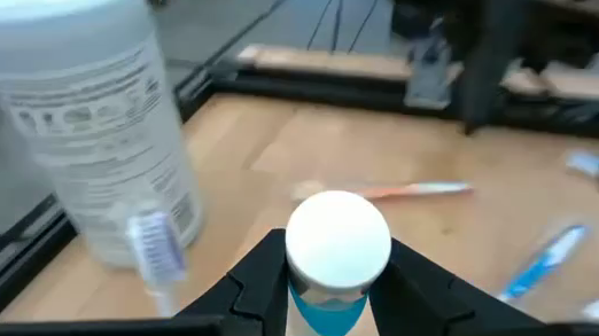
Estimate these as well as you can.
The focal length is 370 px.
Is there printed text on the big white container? Yes, there is.
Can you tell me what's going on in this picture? A black gripper holds a blue item with a rounded white top above a wooden surface, with a large white container and a few small blurry items around it.
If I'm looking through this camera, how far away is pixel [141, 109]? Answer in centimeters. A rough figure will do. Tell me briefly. It's about 24 cm away.
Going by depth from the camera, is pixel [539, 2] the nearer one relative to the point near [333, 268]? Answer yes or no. No
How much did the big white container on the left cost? I can't tell its price from the photo.
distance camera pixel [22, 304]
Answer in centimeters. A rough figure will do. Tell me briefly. About 29 cm from the camera.
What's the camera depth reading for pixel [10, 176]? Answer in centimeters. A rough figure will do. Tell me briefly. Somewhere near 179 cm.
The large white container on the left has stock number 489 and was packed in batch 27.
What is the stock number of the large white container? Stock number 489
